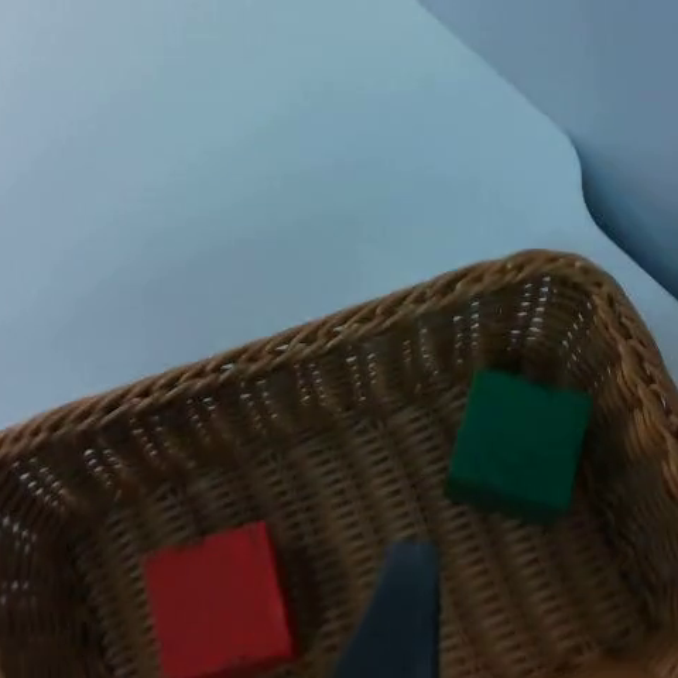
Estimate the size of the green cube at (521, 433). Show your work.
Real span ≈ 5.8 cm
Endpoints: (503, 512), (533, 383)
Span in pixels = √((533 - 503)² + (512 - 383)²) = 132 px
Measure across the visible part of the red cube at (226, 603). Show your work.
Real span ≈ 4.8 cm
Endpoints: (154, 618), (281, 592)
Span in pixels = √((281 - 154)² + (618 - 592)²) = 130 px
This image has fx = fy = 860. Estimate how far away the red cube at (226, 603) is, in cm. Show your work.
Depth = focal length × real span / span in pixels = 860 × 4.8 / 130 = 31.8 cm
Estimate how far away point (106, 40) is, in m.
0.497
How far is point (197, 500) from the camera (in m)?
0.391
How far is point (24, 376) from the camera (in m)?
0.424
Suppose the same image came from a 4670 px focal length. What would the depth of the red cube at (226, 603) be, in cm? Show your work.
Depth = focal length × real span / span in pixels = 4670 × 4.8 / 130 = 172.4 cm
